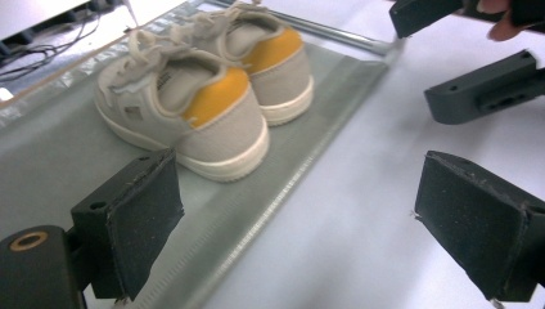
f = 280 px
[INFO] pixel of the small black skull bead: not in frame
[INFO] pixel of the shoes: column 194, row 106
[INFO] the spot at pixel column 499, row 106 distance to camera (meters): 0.13
